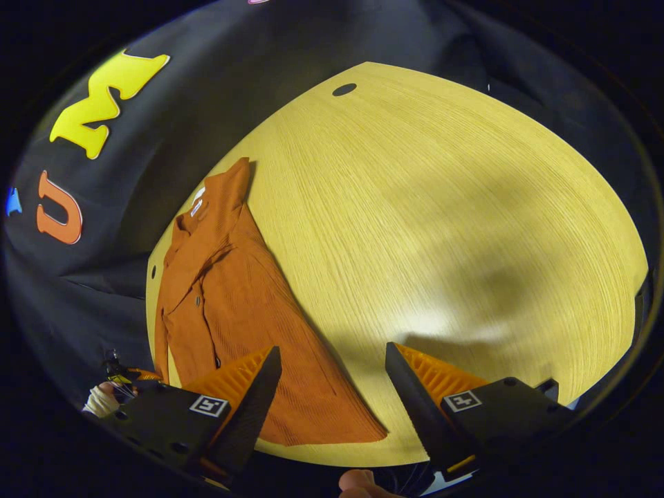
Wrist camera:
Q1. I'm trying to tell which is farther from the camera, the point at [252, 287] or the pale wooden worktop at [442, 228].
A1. the point at [252, 287]

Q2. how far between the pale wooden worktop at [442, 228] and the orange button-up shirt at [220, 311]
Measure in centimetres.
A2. 30.1 cm

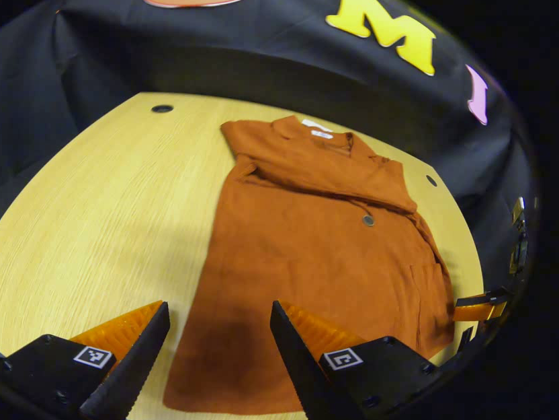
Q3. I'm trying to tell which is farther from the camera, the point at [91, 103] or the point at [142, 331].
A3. the point at [91, 103]

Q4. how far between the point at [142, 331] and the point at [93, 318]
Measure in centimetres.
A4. 10.9 cm

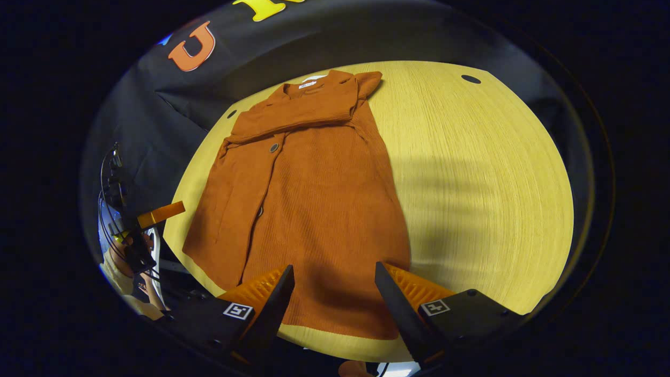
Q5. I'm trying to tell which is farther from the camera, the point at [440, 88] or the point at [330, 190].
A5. the point at [440, 88]

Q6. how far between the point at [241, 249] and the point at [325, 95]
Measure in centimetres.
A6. 36.3 cm

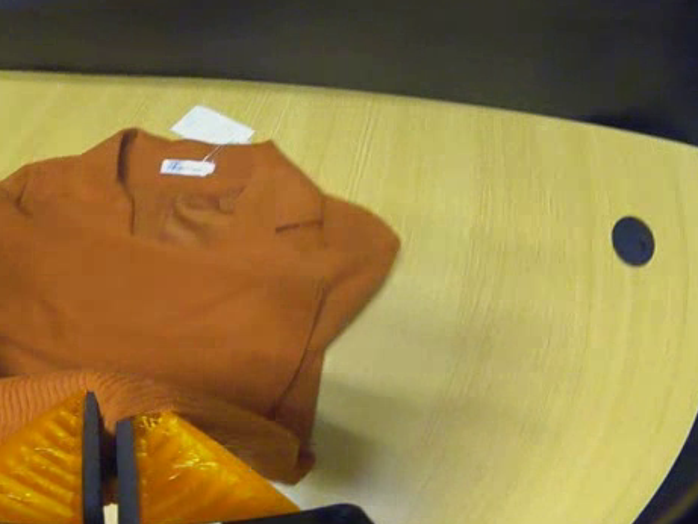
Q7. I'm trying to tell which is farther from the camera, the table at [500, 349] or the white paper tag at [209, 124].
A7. the white paper tag

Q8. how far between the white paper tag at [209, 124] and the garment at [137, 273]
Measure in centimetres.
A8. 21.5 cm

